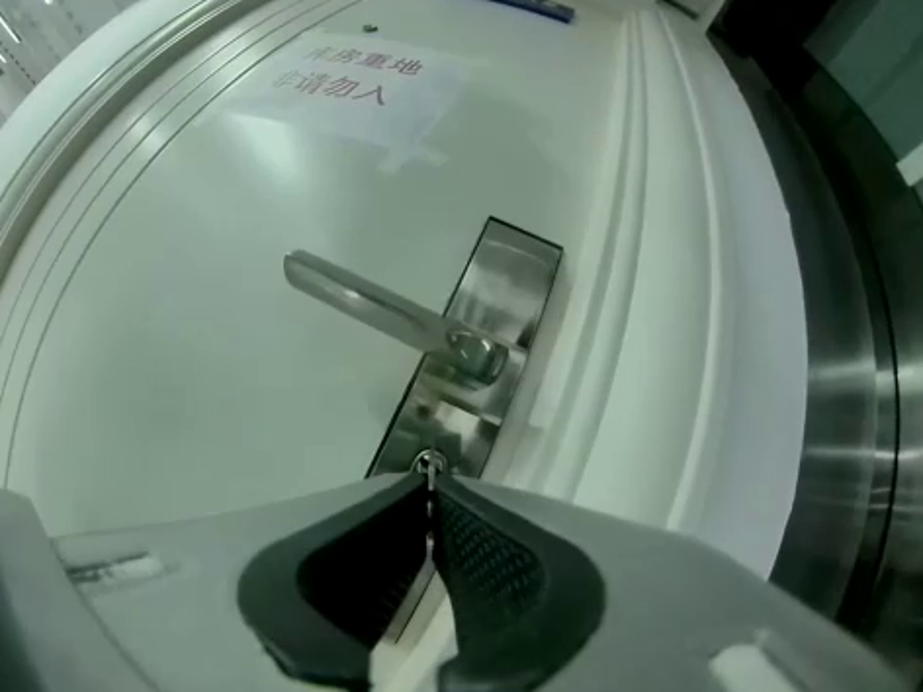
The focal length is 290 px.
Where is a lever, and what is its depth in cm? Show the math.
Position in the image: (454, 343)
Opposite edges: (285, 266), (502, 369)
Apparent size = √((502 - 285)² + (369 - 266)²) = 240 px
Real size ≈ 12.8 cm
Distance from the camera = focal length × real size / apparent size = 290 × 12.8 / 240 = 15.5 cm
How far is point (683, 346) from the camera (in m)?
0.162
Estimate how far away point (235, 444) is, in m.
0.186
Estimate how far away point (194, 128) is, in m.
0.287
